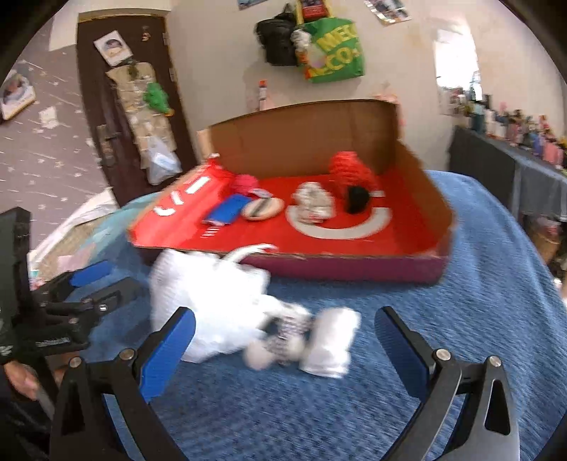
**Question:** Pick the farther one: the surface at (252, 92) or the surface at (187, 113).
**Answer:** the surface at (187, 113)

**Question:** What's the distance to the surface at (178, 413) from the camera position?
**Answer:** about 11.0 centimeters

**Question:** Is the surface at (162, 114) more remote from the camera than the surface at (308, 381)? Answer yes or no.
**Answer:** yes

